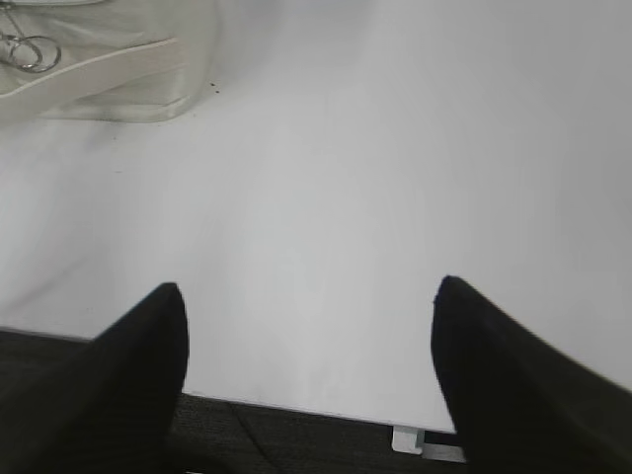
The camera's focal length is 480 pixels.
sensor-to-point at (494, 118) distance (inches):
16.0
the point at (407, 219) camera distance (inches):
14.4
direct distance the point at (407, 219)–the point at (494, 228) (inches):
2.6
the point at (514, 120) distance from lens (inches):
16.0
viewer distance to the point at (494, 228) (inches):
14.4
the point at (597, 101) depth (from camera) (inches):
16.4
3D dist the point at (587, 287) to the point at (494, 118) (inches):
5.9
